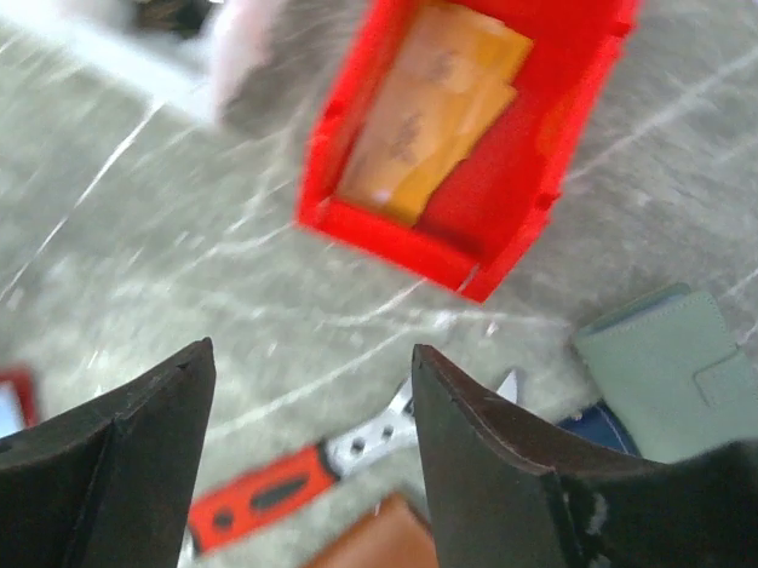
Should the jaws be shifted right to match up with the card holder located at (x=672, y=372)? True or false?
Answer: true
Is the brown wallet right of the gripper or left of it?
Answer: right
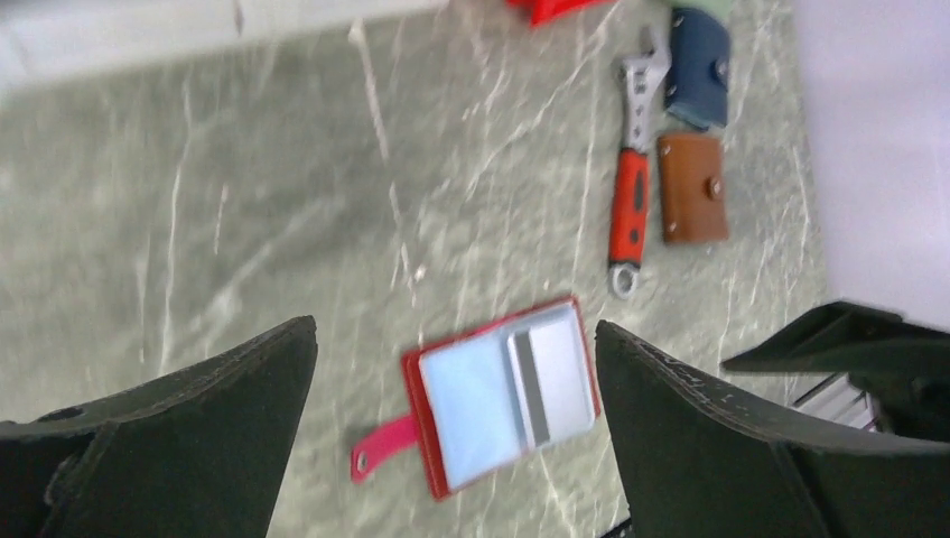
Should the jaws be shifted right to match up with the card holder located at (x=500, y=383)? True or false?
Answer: true
